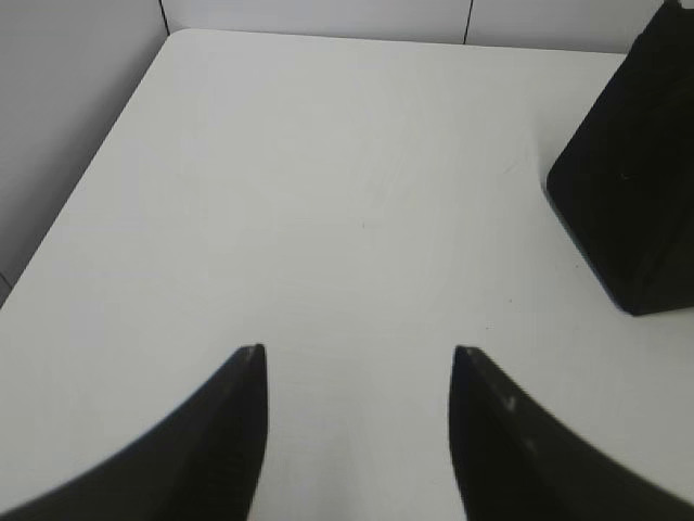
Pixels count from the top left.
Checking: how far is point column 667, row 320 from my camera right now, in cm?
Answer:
39.5 centimetres
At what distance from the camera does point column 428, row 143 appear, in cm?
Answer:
53.9 centimetres
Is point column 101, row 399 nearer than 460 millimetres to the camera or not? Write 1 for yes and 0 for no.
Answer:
1
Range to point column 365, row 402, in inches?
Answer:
13.5 inches
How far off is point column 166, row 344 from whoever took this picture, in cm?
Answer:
36.2 centimetres
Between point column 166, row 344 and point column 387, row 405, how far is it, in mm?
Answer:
154 millimetres
